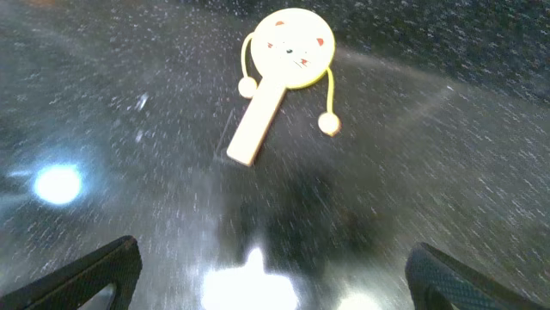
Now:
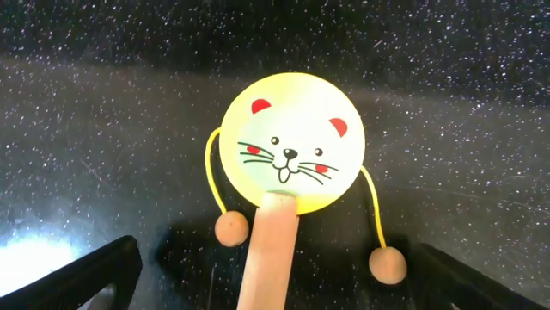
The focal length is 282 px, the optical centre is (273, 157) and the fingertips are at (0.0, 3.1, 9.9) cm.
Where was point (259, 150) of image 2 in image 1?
[273, 46]
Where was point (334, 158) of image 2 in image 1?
[312, 57]
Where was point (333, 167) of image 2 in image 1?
[309, 61]
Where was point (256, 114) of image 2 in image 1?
[276, 26]
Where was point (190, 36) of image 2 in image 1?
out of view
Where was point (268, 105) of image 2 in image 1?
[284, 23]
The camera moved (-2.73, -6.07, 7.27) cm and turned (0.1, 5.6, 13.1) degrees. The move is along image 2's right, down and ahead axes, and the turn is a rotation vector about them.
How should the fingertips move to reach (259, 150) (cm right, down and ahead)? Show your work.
Match in image 1: (273, 46)
Lens distortion: small
With the camera's turn undone = (273, 46) rotated by (-0.1, -5.6, -13.1) degrees = (220, 52)
Parallax in y = 52 - 150 = -98 px
Pixels from centre = 52 - 157 = -105 px
Depth = (focal length * move down - pixels from centre * move ahead) / parallax = (282 * (-6.07) - (-105) * 7.27) / (-98) = (-1711.74 - (-763.35)) / (-98) = -948.39 / (-98) = 9.7 cm
Right of the camera = (x - centre x) * depth / focal length = (259 - 273) * 9.7 / 282 = -0.5 cm
Down from the camera = (y - centre y) * depth / focal length = (150 - 157) * 9.7 / 282 = -0.2 cm
Offset = (right, down, depth) - fingertips = (-0.5, -0.2, 9.7) - (0.0, 3.1, 9.9) = (-0.5, -3.3, -0.2) cm
Between the fingers? no
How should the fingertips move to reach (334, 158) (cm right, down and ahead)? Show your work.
Match in image 1: (312, 57)
Lens distortion: small
With the camera's turn undone = (312, 57) rotated by (-0.1, -5.6, -13.1) degrees = (261, 55)
Parallax in y = 55 - 158 = -103 px
Pixels from centre = 55 - 157 = -102 px
Depth = (focal length * move down - pixels from centre * move ahead) / parallax = (282 * (-6.07) - (-102) * 7.27) / (-103) = (-1711.74 - (-741.54)) / (-103) = -970.2 / (-103) = 9.4 cm
Right of the camera = (x - centre x) * depth / focal length = (334 - 273) * 9.4 / 282 = 2.0 cm
Down from the camera = (y - centre y) * depth / focal length = (158 - 157) * 9.4 / 282 = 0.0 cm
Offset = (right, down, depth) - fingertips = (2.0, 0.0, 9.4) - (0.0, 3.1, 9.9) = (2.0, -3.1, -0.5) cm
Between the fingers? no
